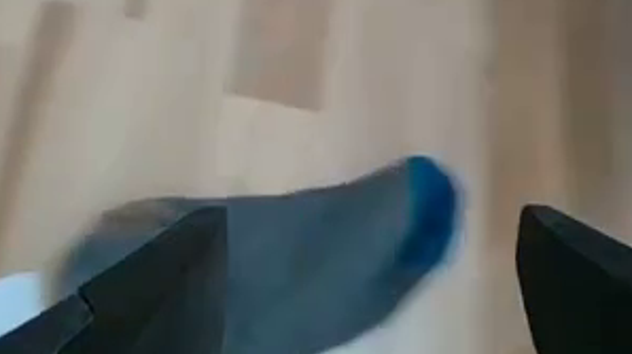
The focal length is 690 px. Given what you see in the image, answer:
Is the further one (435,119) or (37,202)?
(435,119)

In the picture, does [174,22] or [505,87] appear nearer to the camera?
[174,22]

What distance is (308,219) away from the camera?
1.020 feet

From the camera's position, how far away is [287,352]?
294mm

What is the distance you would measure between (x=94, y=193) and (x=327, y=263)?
0.344ft

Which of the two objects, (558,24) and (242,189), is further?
(558,24)

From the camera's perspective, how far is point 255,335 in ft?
0.955

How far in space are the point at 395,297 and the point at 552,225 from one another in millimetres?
226

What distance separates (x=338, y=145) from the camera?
12.92 inches

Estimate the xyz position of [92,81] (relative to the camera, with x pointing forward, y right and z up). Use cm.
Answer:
(29.9, -9.9, 4.2)

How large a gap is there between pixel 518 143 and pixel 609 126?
0.206ft

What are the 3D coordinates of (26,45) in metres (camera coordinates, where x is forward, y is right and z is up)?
(0.294, -0.127, 0.058)

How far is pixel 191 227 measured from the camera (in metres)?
0.096

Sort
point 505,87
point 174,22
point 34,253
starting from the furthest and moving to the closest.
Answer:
point 505,87
point 174,22
point 34,253

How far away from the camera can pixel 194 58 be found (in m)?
0.318

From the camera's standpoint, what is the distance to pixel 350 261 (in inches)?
12.29

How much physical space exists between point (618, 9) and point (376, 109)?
0.183 metres

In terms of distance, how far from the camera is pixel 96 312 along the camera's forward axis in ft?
0.230

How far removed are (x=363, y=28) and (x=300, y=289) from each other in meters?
0.138

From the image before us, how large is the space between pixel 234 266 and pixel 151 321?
0.745 feet

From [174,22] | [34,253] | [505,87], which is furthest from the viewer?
[505,87]

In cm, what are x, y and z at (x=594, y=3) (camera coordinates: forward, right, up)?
(40.8, 16.8, 10.5)

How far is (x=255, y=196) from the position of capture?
0.309m
